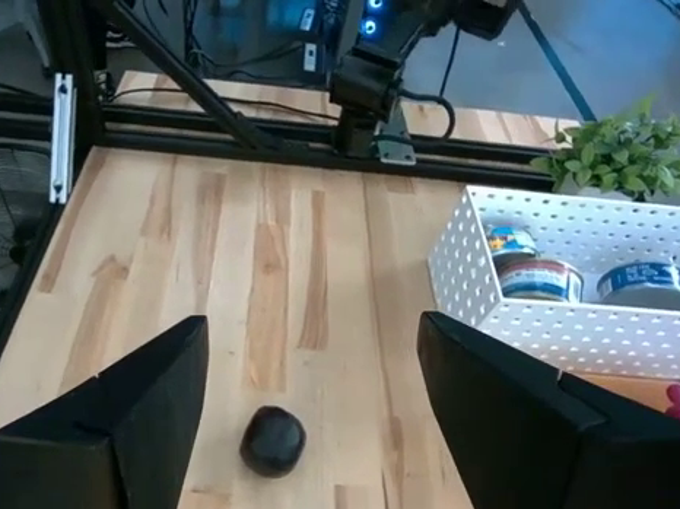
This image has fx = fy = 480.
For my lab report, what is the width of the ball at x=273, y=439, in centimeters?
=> Around 4.9 centimetres.
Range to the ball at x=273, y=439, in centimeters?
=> Around 38.8 centimetres.
